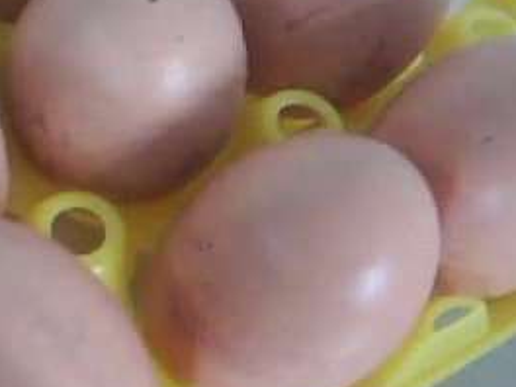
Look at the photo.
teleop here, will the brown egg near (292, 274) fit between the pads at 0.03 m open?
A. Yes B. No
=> B. No
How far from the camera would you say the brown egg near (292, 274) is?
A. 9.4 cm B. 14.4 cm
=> B. 14.4 cm
